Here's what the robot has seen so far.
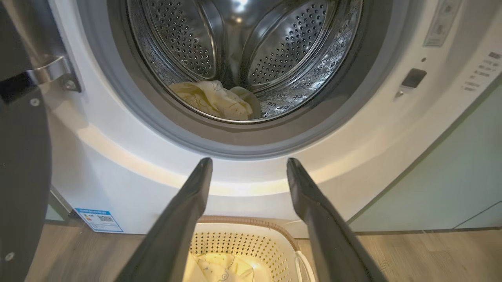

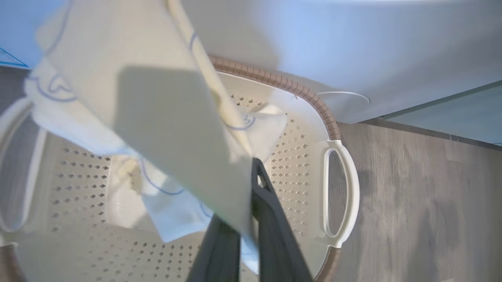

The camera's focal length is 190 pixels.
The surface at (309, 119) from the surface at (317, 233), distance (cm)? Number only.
12.0
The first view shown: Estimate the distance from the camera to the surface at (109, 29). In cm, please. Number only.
18.1
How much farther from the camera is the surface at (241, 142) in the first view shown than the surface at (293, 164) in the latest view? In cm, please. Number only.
6.4
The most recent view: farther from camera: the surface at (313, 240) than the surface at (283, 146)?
No.
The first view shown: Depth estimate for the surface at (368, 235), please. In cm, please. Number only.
59.6
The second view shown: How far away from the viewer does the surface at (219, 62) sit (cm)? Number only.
19.7
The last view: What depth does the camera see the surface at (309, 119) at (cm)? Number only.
21.6
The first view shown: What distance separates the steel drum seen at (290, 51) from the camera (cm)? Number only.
53.9
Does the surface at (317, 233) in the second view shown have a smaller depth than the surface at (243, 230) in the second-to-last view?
Yes.
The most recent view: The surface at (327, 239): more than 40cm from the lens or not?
No.
